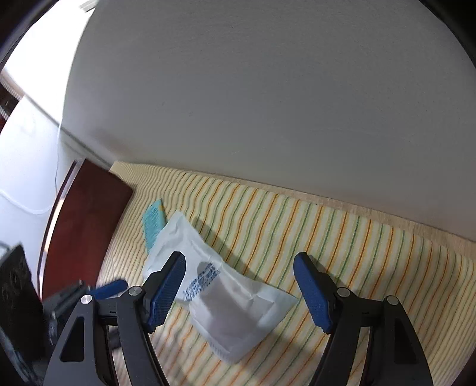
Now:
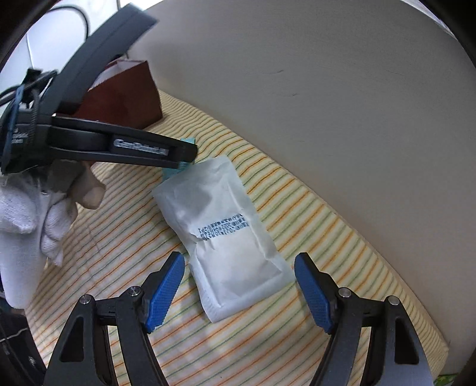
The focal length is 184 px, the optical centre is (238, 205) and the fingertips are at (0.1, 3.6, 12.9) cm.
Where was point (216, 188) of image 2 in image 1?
[183, 247]
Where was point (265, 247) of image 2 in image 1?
[247, 285]
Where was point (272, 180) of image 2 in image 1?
[234, 205]
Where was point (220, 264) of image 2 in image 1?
[211, 318]
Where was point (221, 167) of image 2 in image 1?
[177, 225]
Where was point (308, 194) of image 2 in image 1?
[276, 200]
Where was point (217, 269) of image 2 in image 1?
[211, 323]
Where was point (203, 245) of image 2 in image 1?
[192, 305]
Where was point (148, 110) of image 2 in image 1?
[115, 194]
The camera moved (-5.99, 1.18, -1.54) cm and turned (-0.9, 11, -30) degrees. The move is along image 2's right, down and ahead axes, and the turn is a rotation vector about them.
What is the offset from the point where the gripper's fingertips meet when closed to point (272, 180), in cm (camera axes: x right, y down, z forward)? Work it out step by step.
Same point in image 1: (234, 205)
Lens distortion: small
Corrected for the turn = (234, 205) rotated by (0.9, -11, 30) degrees = (201, 191)
Shift in x = 201 - 272 = -71 px
Pixels from centre = 201 - 238 = -37 px
Depth = (focal length * move right - pixels from centre * move ahead) / shift = (184 * (-5.99) - (-37) * (-1.54)) / (-71) = (-1102.16 - 56.98) / (-71) = -1159.14 / (-71) = 16.3 cm
Right of the camera = (x - centre x) * depth / focal length = (272 - 238) * 16.3 / 184 = 3.0 cm
Down from the camera = (y - centre y) * depth / focal length = (180 - 205) * 16.3 / 184 = -2.2 cm
Offset = (right, down, depth) - fingertips = (3.0, -2.2, 16.3) - (0.1, 3.6, 12.9) = (2.9, -5.8, 3.4) cm
Would the fingertips close on that exact spot? no
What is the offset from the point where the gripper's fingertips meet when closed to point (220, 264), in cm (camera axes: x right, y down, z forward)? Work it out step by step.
Same point in image 1: (211, 318)
Lens distortion: too large to triangulate
Depth by eye: about 11.1 cm
Right of the camera = (x - centre x) * depth / focal length = (220 - 238) * 11.1 / 184 = -1.1 cm
Down from the camera = (y - centre y) * depth / focal length = (264 - 205) * 11.1 / 184 = 3.6 cm
Offset = (right, down, depth) - fingertips = (-1.1, 3.6, 11.1) - (0.1, 3.6, 12.9) = (-1.2, 0.0, -1.8) cm
Would the fingertips close on that exact spot? yes
